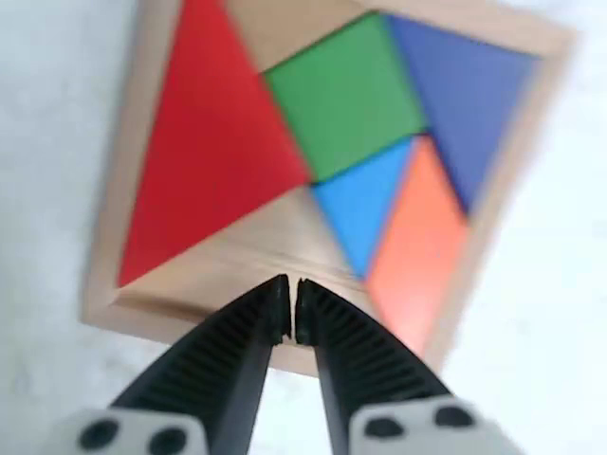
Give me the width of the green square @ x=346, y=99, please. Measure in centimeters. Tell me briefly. Maybe 3.6 centimeters.
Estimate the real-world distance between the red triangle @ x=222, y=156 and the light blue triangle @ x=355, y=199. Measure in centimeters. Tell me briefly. Somewhere around 4.2 centimeters.
